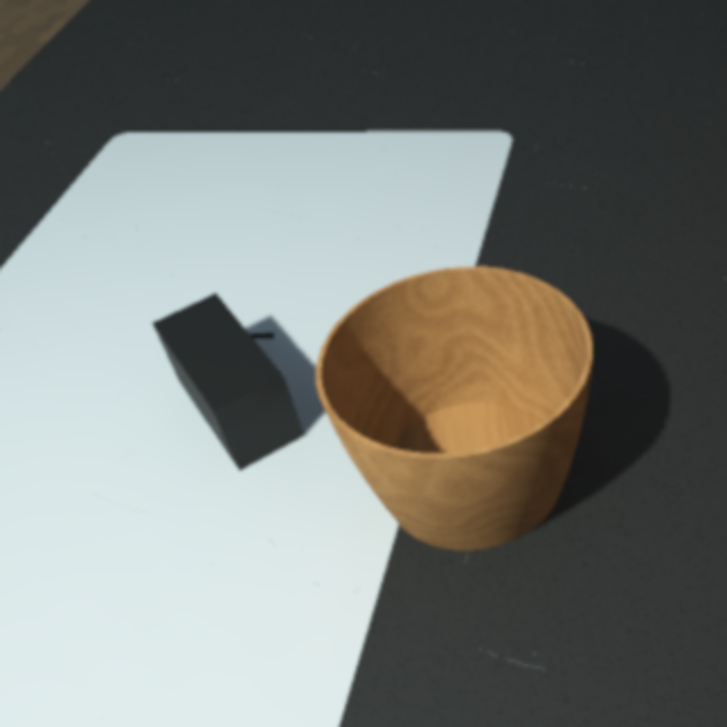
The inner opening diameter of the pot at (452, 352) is 12.2cm.
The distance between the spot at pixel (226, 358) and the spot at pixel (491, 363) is 14.3cm.
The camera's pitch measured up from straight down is 48°.
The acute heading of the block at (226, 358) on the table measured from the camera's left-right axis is 60°.
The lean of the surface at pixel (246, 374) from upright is 90°.
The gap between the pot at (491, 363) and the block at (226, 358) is 4.3cm.
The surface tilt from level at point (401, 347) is 80°.
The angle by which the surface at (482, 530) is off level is 77°.
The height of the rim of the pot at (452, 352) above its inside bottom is 8.2cm.
